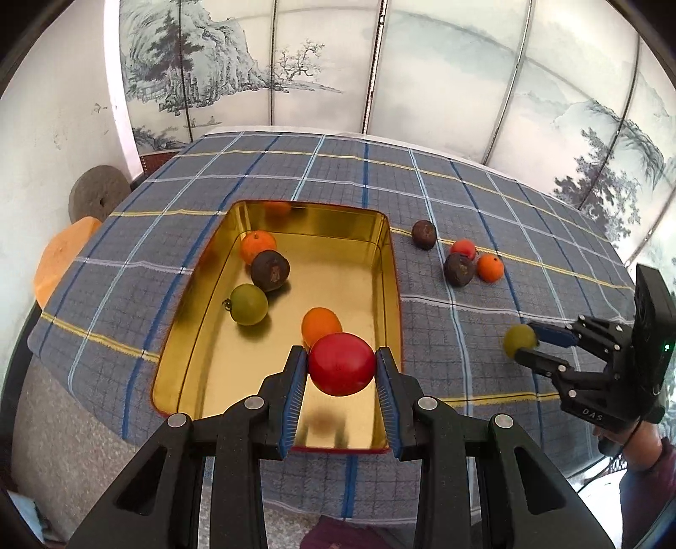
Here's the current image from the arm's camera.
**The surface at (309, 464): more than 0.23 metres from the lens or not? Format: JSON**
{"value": false}

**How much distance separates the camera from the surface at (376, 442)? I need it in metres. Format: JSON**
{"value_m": 0.176}

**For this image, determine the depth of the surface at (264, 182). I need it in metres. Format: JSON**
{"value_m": 0.383}

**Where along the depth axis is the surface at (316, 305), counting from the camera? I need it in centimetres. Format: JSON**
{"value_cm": 25.1}

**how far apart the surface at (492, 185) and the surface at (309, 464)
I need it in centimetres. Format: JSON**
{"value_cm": 62.0}

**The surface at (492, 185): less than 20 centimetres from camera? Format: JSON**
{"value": false}

